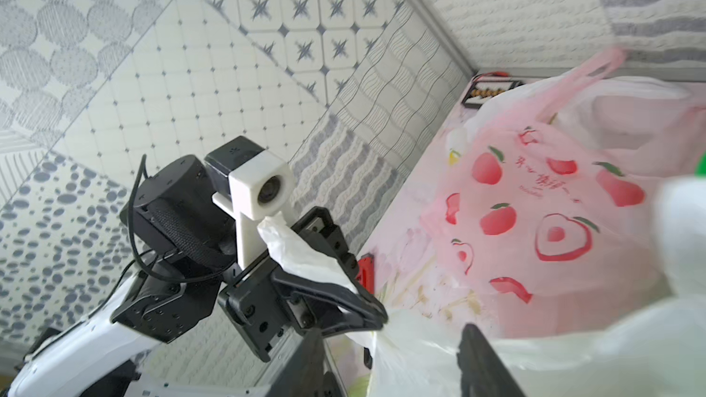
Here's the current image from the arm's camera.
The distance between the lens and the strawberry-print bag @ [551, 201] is 41 centimeters.
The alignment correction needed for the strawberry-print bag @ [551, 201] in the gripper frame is 21 centimeters to the right and 14 centimeters down.
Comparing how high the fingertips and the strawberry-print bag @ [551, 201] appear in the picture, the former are lower.
